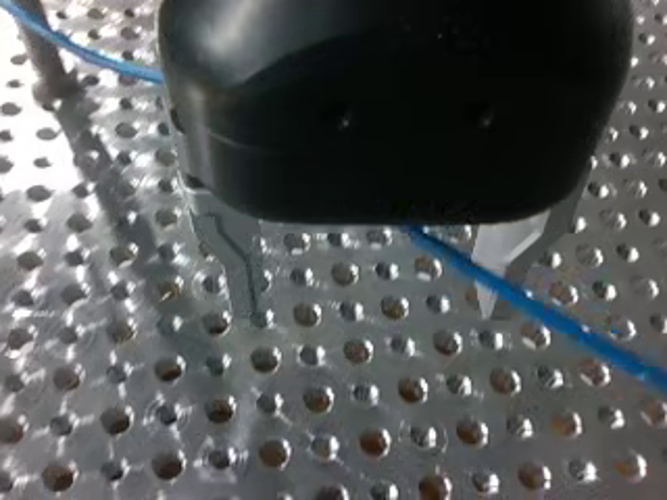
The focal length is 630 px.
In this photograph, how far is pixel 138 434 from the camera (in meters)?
0.17

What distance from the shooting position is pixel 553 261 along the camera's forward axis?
0.720 feet

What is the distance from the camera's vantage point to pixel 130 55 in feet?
0.86

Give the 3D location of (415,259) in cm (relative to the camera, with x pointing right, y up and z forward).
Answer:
(2.8, -0.3, 21.4)

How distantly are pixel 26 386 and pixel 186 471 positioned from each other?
0.05m

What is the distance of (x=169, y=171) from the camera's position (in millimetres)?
228

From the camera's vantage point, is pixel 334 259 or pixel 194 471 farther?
pixel 334 259

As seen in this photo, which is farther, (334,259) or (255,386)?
(334,259)

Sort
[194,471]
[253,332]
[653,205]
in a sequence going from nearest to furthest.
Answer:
[194,471] < [253,332] < [653,205]

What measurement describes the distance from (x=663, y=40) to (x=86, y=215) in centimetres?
25.9

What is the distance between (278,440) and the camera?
0.578 ft

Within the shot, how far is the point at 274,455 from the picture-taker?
174 millimetres

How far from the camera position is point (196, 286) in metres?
0.20

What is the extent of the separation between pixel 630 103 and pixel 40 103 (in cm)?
23.5

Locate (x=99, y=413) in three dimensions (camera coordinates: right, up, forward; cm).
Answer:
(-6.6, -4.6, 17.7)

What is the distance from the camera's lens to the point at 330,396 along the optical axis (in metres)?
0.18

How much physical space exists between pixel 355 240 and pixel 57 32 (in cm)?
13.9

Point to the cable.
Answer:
(586, 340)
